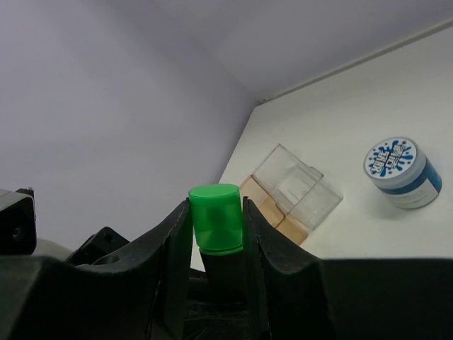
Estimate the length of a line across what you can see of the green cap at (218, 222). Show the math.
True size ≈ 3.7 cm
Opposite edges: (212, 185), (223, 254)
Size in pixels = sqrt((223 - 212)^2 + (254 - 185)^2) = 70 px
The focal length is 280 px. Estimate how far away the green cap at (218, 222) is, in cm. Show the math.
Distance = focal length * true size / size in pixels = 280 * 3.7 / 70 = 14.8 cm
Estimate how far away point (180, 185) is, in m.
0.74
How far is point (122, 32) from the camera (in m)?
0.68
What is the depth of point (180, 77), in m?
0.76
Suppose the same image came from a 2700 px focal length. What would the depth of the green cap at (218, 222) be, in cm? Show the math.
Distance = focal length * true size / size in pixels = 2700 * 3.7 / 70 = 142.7 cm
